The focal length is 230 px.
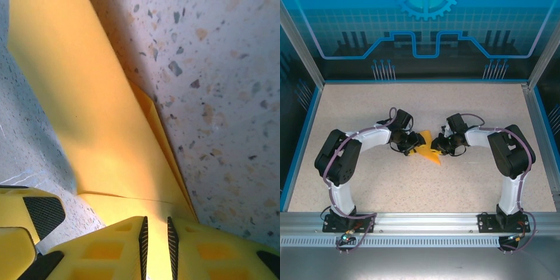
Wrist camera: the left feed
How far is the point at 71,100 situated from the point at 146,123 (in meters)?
0.053

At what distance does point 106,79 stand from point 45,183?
0.574 feet

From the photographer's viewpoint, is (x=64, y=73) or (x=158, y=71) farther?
(x=64, y=73)

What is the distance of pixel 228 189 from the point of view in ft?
0.213

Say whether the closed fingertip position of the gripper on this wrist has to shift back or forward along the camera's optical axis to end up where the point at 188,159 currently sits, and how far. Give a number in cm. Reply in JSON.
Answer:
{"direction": "back", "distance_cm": 2.0}

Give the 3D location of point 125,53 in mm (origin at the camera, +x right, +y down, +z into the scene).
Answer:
(-5, -29, 76)

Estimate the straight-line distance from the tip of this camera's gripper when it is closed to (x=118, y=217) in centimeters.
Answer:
4.2

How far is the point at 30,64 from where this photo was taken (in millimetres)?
137

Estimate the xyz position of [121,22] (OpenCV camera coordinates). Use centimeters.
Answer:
(-0.6, -3.7, 7.2)

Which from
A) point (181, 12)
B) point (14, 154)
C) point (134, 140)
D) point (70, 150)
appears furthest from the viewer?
point (14, 154)

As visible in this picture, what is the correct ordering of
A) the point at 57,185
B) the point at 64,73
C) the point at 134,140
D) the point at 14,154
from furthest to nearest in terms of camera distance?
the point at 14,154
the point at 57,185
the point at 64,73
the point at 134,140

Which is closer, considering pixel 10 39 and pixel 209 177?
pixel 209 177

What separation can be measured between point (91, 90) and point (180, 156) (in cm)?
4.8

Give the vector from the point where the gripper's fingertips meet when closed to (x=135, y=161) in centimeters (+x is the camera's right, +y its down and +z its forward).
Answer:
(-1.0, -2.7, 0.1)

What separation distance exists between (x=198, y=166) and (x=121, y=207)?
0.210 feet

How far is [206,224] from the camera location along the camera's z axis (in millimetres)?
78

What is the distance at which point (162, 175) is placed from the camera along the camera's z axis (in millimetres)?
83

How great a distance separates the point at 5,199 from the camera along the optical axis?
0.463 ft

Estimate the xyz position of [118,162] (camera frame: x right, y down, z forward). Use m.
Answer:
(-0.010, 0.010, 0.104)

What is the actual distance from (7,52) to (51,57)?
74 mm

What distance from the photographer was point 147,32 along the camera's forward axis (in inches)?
2.59

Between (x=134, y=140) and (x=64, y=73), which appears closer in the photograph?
(x=134, y=140)

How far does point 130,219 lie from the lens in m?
0.086

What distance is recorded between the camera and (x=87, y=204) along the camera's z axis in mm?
162

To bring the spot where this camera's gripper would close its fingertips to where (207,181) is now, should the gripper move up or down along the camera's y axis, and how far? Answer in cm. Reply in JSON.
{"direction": "up", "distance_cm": 2.3}

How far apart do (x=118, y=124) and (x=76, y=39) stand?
0.037m

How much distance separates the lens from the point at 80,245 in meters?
0.068
